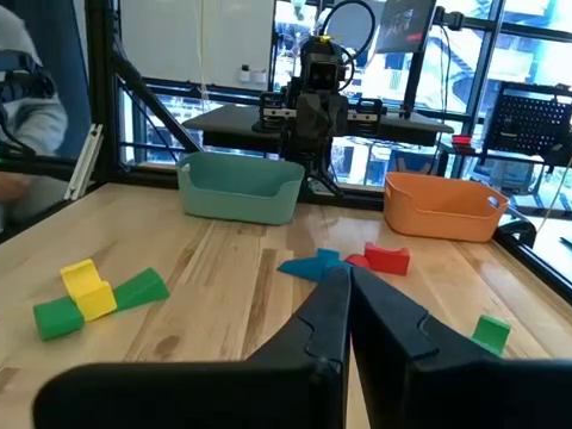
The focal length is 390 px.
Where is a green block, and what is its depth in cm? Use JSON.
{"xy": [58, 316], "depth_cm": 32.6}
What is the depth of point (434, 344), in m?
0.063
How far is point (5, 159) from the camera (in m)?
0.730
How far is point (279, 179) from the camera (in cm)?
72.6
